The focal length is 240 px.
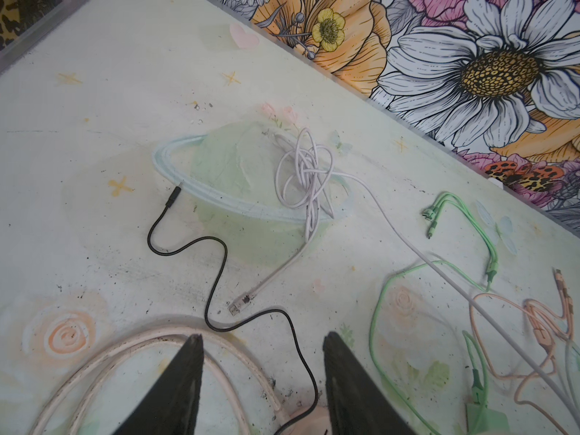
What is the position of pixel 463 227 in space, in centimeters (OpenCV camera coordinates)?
(31.0, 1.6, 47.9)

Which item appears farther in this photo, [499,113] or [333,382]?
[499,113]

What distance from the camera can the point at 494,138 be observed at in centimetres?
54.4

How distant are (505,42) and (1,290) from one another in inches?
26.72

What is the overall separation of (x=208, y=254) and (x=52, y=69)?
10.25 inches

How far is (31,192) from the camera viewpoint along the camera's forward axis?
0.202 m

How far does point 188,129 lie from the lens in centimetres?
29.4

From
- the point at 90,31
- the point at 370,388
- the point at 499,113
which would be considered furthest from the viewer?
the point at 499,113

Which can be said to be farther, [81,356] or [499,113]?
[499,113]

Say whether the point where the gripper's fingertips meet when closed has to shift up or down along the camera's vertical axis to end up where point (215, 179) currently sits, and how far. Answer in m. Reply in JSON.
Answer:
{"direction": "up", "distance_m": 0.092}

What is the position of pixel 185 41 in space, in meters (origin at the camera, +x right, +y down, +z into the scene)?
(-0.154, -0.241, 0.335)

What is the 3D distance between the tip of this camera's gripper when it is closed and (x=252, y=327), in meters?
0.175

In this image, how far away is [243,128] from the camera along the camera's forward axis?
332mm

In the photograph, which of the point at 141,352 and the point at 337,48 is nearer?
the point at 141,352

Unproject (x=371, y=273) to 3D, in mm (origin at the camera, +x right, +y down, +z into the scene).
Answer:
(109, 72, 352)

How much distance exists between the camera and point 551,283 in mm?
545

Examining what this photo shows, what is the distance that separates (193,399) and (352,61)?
53.0 cm

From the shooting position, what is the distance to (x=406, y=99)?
50.9 centimetres

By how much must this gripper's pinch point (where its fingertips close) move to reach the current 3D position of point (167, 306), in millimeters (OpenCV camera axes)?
(-108, 32, 132)

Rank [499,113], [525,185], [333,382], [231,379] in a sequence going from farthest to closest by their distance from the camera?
[525,185]
[499,113]
[231,379]
[333,382]

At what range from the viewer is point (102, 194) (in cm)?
22.9

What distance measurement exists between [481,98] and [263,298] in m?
0.518

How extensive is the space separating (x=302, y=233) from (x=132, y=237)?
0.195 m

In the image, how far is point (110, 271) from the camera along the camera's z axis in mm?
213

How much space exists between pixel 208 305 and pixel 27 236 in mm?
169

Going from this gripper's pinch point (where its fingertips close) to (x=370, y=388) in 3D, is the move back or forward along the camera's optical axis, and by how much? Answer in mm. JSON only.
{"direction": "back", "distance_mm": 24}

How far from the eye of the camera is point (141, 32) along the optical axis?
30.7 cm
